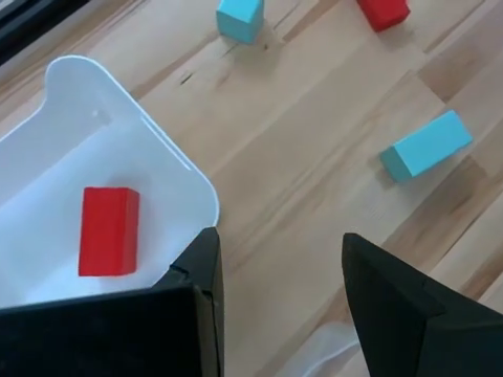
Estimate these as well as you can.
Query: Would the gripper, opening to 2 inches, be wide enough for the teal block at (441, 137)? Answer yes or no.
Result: Yes
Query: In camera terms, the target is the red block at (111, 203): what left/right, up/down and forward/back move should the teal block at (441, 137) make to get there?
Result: Left by 9.4 inches / down by 2.0 inches / back by 1.1 inches
